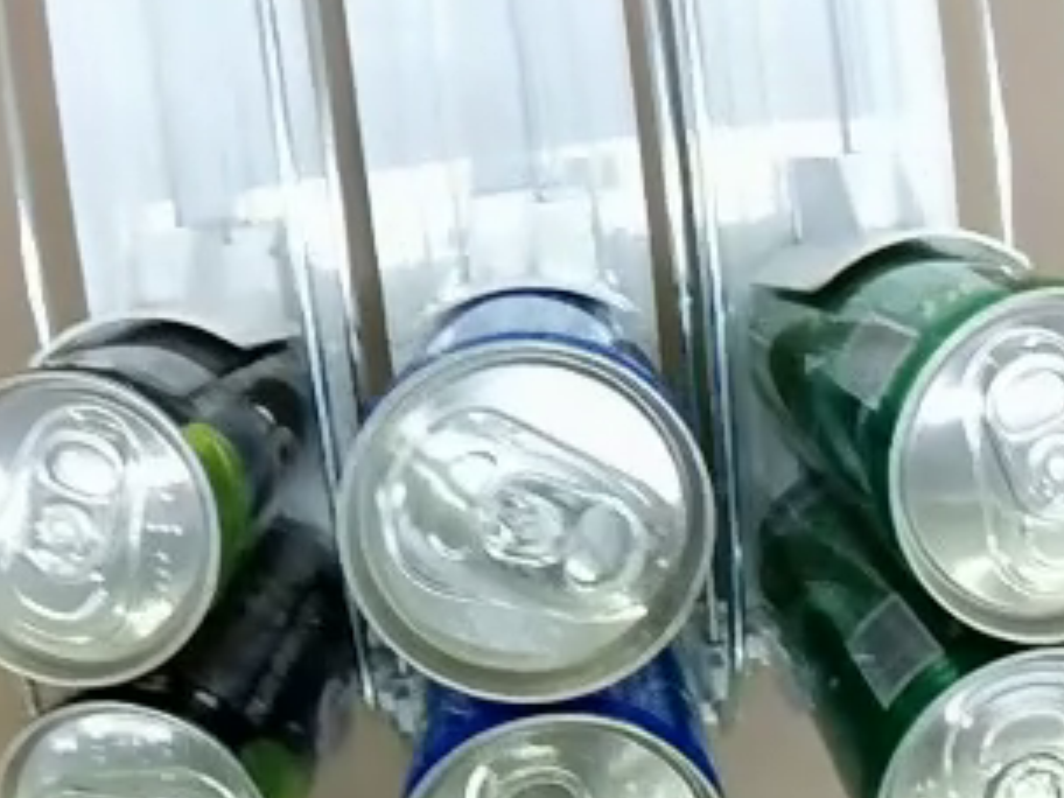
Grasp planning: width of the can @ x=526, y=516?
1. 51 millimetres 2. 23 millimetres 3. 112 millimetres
1
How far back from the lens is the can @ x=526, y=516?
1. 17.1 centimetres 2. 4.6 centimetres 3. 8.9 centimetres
1
